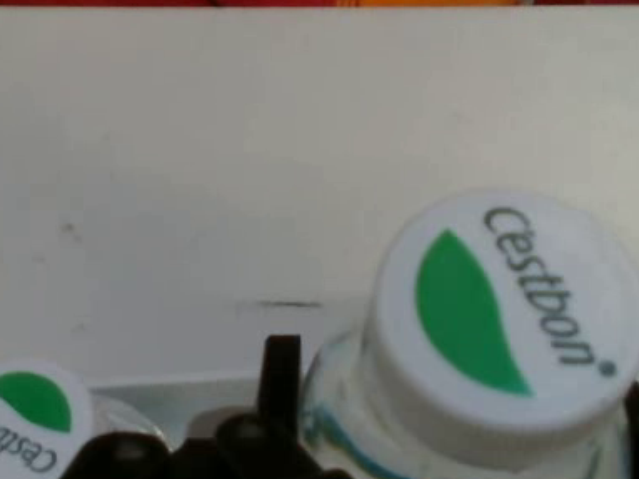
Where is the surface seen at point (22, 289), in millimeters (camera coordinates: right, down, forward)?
(-129, 22, 432)

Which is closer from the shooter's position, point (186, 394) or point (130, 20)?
point (186, 394)

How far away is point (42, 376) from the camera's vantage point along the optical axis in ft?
0.683

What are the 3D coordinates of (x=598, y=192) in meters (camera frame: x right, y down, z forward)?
(0.122, -0.021, 0.456)

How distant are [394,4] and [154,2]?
18.9 centimetres

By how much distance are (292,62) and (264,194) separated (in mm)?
77

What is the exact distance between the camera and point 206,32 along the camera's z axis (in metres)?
0.501

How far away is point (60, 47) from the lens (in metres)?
0.496

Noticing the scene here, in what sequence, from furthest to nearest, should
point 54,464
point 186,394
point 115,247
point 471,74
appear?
point 471,74 → point 115,247 → point 186,394 → point 54,464

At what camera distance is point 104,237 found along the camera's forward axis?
0.444m

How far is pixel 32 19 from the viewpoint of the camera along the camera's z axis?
1.658 feet

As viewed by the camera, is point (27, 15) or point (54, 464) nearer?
point (54, 464)

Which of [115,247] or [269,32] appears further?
[269,32]

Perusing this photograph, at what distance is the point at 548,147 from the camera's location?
46.7 centimetres

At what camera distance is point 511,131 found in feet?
1.548

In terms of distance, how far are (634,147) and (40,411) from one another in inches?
13.32

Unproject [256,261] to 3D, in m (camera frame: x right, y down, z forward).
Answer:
(-0.028, 0.010, 0.439)

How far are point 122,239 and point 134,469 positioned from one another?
32.1 centimetres

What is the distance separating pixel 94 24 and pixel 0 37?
0.048 metres

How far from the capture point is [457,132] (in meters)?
0.471

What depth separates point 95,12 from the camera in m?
0.508

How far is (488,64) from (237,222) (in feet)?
0.479

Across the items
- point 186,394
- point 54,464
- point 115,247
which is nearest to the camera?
point 54,464
